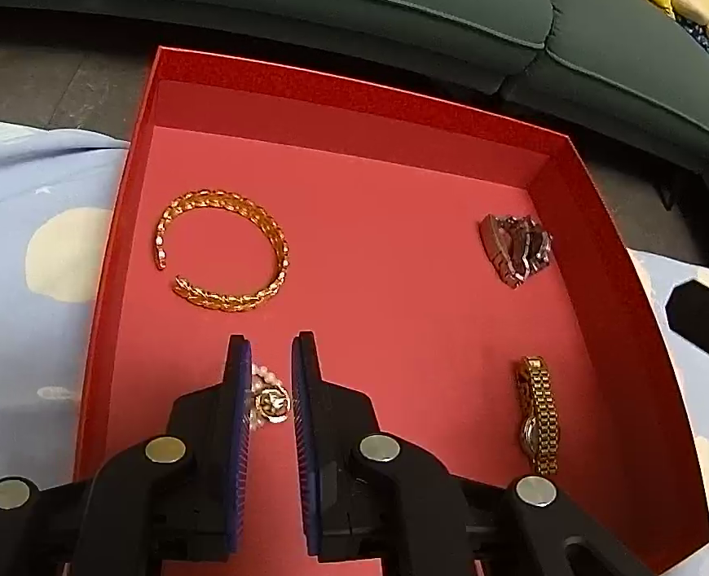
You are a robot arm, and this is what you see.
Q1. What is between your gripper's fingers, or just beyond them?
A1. A small piece of jewellery with pale pink beads and a round metallic ornament is there.

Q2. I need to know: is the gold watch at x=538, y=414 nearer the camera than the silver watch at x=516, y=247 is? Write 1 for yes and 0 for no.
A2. 1

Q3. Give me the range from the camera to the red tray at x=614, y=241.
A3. Around 24.5 centimetres.

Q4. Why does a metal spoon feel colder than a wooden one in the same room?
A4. Metal conducts heat away from your hand faster than wood does, so it feels colder even at the same temperature.

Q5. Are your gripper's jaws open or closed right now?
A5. My gripper's jaws are open, with a gap between them.

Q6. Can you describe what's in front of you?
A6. I see a red box holding a few pieces of jewellery and watches, resting on a light blue patterned cloth. My black gripper is reaching into the box, and there is a green sofa in the background.

